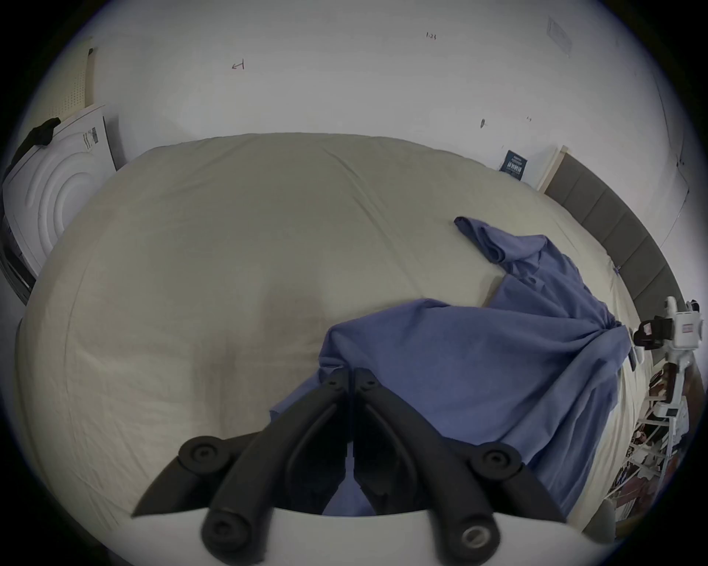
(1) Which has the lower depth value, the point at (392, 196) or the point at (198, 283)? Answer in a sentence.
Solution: Pretty sure it's the point at (198, 283).
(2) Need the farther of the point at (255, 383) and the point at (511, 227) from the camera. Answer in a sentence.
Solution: The point at (511, 227) is the farther one.
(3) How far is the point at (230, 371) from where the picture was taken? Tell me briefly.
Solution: About 0.129 meters from the camera.
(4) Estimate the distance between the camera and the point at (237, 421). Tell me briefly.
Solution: Estimated at 0.109 meters.
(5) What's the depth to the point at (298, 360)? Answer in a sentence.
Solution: I'd estimate 0.145 meters.
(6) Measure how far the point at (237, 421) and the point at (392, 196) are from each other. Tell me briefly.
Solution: ~0.344 meters
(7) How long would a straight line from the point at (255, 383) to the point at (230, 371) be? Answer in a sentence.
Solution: It comes to 0.022 meters.
